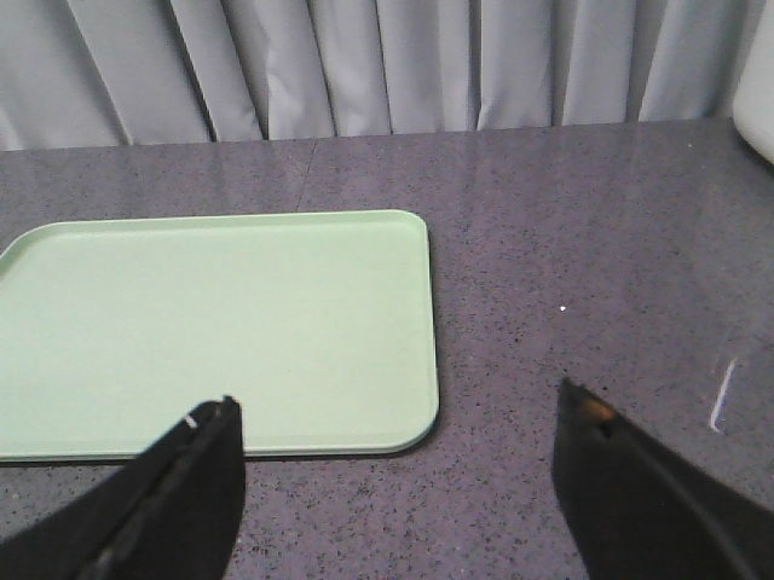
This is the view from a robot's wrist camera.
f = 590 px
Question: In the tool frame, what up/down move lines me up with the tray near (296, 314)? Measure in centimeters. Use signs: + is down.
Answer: 12

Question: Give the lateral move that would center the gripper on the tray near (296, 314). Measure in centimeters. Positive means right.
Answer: -7

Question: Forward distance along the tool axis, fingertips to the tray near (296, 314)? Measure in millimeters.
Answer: 316

